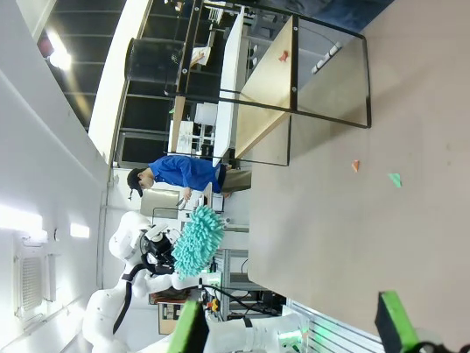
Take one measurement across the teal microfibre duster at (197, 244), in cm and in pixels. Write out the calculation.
Real span ≈ 9.4 cm
Edge pixels: (182, 235), (214, 254)
Span in the image = √((214 − 182)² + (254 − 235)²) = 37 px
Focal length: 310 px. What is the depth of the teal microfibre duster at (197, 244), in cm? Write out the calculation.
Distance from the camera = focal length × real span ÷ span in the image = 310 × 9.4 ÷ 37 = 78.8 cm
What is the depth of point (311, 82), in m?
0.790
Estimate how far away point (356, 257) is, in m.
0.564
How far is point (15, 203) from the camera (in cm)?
203.0
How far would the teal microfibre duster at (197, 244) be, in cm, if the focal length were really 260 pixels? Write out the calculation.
Distance from the camera = focal length × real span ÷ span in the image = 260 × 9.4 ÷ 37 = 66.1 cm
